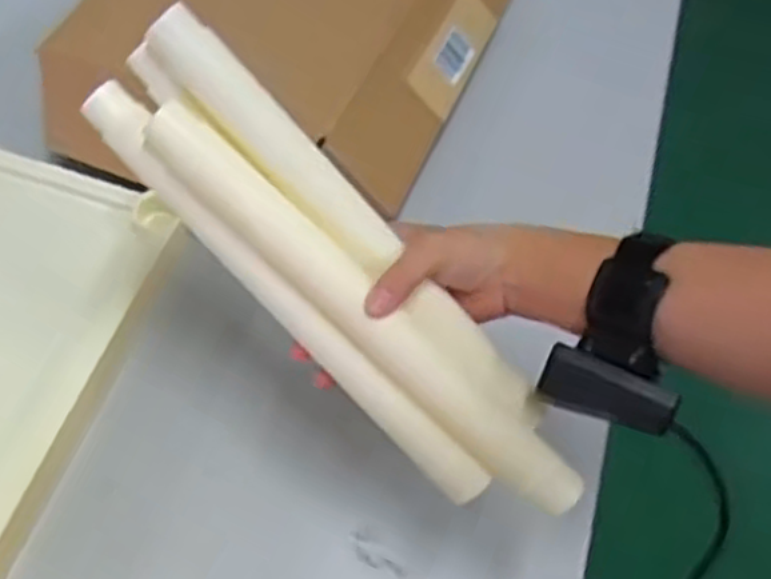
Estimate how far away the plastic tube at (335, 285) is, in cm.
51.7
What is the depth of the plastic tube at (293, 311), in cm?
52.7
